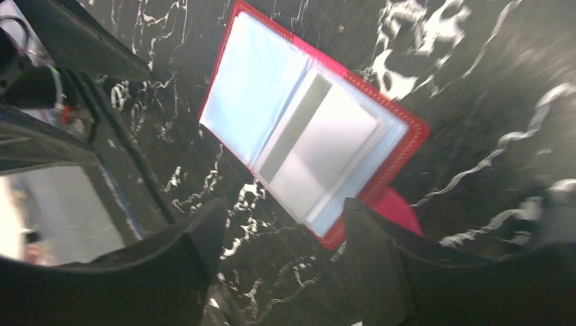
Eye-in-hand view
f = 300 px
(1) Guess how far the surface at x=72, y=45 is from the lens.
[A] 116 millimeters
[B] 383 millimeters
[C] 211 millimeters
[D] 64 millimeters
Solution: C
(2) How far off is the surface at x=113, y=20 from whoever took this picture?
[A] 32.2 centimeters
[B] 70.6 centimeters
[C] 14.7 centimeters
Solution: A
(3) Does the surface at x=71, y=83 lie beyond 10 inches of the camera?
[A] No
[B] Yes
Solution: B
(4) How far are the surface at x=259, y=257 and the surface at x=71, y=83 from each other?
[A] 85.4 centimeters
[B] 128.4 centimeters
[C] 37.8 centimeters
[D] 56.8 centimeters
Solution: C
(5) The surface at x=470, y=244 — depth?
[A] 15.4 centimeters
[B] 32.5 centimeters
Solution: A
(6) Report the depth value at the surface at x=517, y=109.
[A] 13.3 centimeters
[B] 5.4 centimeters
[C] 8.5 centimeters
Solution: A
